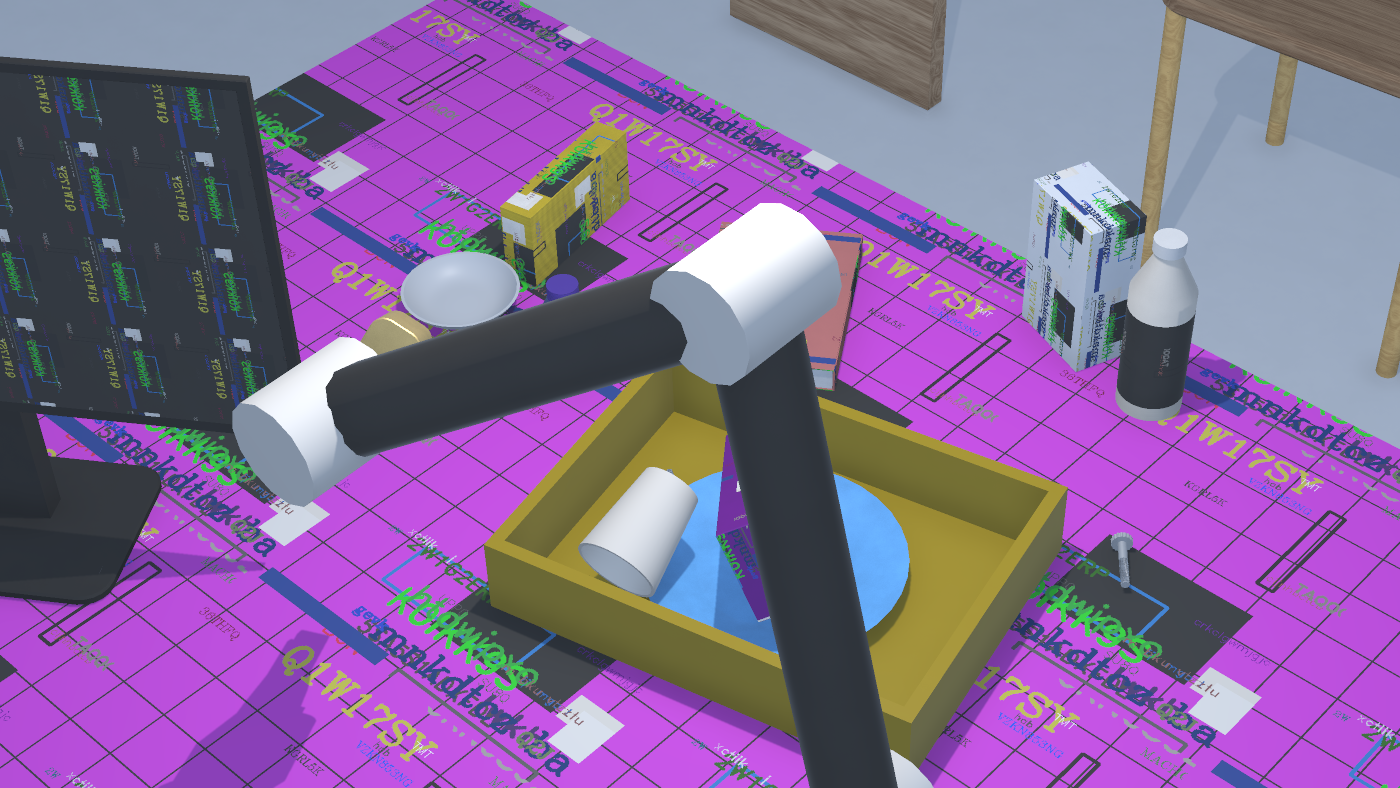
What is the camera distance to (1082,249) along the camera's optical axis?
7.032 ft

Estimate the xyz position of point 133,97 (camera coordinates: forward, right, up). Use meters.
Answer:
(1.752, -0.423, 0.221)

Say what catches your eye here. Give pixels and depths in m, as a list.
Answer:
- bottle (1157, 331): 2.106 m
- cup (641, 532): 1.959 m

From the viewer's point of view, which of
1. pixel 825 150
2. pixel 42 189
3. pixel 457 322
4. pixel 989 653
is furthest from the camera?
pixel 825 150

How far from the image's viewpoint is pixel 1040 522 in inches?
77.84

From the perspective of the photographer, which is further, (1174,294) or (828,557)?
(1174,294)

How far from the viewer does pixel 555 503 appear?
203.9cm

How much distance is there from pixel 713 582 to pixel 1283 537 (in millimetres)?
503

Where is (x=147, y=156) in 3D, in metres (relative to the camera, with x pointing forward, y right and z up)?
(1.788, -0.421, 0.181)

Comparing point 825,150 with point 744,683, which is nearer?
point 744,683

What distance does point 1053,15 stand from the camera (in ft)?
12.638

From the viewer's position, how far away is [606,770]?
6.185ft

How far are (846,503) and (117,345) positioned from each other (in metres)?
0.642

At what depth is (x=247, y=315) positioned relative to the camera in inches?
74.05

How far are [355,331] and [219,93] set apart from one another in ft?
1.929

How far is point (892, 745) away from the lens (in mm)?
1846

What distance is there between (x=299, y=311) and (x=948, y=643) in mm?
797

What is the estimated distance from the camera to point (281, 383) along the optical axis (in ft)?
5.173
